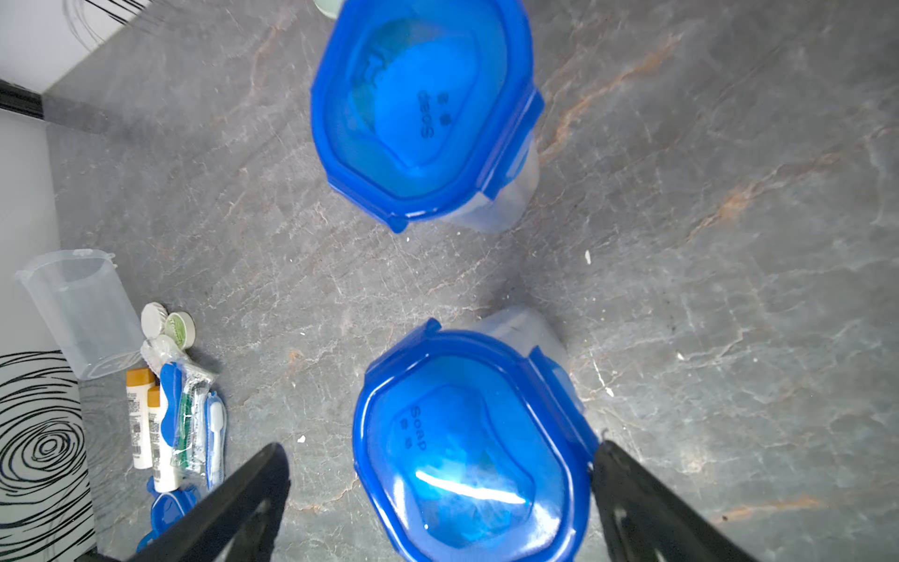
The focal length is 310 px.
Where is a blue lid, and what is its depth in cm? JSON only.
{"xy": [429, 102], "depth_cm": 10.6}
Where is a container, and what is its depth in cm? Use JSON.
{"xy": [475, 441], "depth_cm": 10.3}
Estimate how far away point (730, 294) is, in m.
0.193
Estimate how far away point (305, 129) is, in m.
0.314
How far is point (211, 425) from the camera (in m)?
0.364
